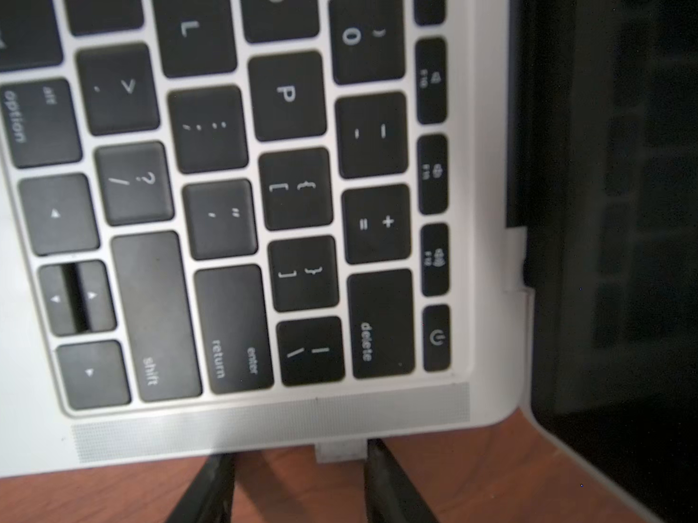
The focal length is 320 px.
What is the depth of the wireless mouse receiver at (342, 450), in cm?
8.6
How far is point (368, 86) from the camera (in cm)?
7.5
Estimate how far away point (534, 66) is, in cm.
7.6
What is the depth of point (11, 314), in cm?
8.2
